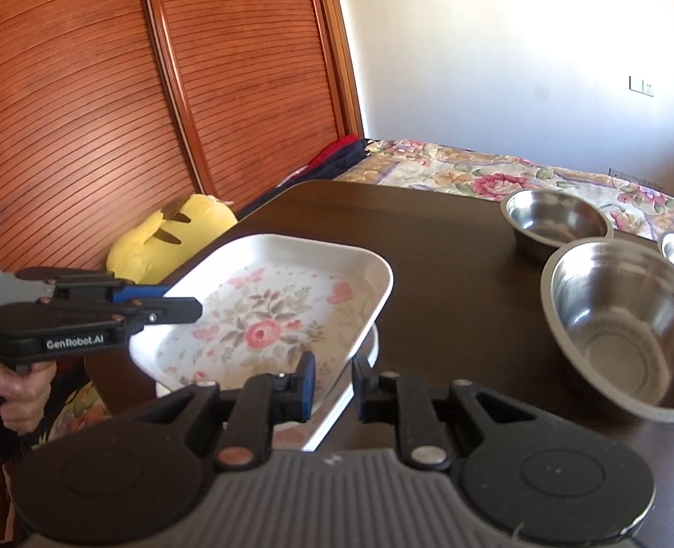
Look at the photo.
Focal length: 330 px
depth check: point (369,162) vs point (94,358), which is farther point (369,162)
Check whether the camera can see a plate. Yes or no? Yes
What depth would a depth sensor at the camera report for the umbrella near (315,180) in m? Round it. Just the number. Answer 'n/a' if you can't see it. n/a
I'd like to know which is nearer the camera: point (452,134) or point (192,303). point (192,303)
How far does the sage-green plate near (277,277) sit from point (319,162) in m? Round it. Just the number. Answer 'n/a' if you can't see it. n/a
